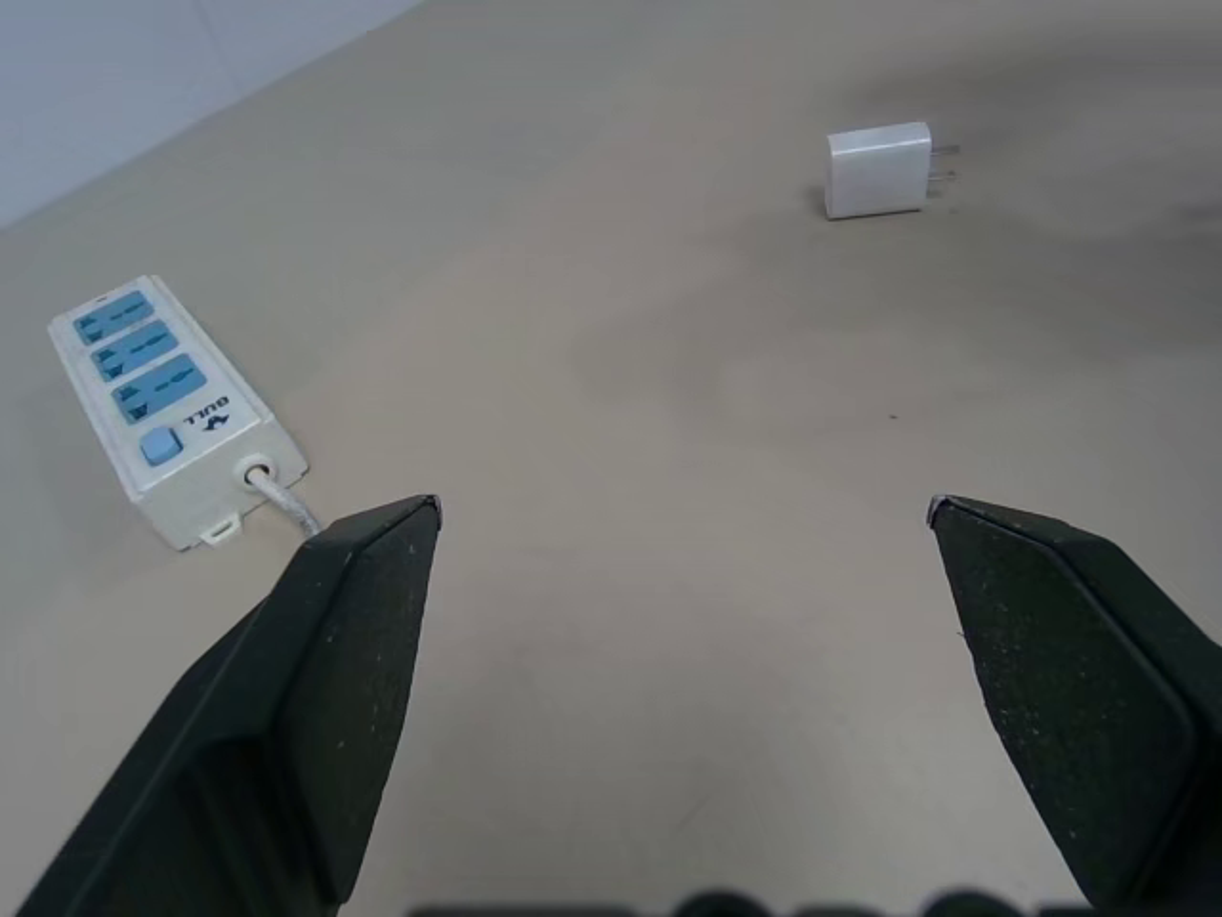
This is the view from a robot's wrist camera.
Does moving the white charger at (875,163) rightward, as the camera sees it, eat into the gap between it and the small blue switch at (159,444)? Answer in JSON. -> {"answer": "no"}
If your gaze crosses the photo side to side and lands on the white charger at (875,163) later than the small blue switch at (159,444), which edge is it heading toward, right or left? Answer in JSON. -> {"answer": "right"}
